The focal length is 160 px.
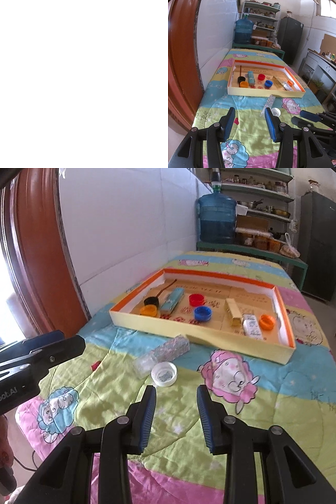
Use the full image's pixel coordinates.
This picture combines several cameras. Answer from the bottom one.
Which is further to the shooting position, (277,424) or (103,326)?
(103,326)

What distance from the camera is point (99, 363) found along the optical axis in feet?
0.721

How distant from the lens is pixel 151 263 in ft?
1.693

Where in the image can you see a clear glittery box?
(162, 354)

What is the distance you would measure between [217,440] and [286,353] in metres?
0.173

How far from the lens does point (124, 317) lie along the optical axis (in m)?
0.256

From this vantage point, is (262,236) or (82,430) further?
(262,236)

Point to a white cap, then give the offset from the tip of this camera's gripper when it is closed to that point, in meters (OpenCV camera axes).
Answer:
(163, 374), offset (-0.014, 0.000, 0.064)

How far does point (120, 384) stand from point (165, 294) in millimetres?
224

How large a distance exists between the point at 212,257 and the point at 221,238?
475mm

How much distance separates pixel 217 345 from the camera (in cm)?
21.4

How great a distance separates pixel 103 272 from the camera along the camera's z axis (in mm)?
331

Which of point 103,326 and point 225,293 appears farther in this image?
point 225,293

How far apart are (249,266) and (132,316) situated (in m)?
0.536

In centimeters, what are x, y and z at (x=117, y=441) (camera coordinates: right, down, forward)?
(-2.4, 4.8, 5.9)

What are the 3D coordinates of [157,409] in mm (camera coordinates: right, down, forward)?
(-13, 79, 160)

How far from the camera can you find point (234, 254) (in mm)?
681

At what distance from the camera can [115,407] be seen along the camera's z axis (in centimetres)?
16.6

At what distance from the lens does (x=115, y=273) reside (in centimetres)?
36.9
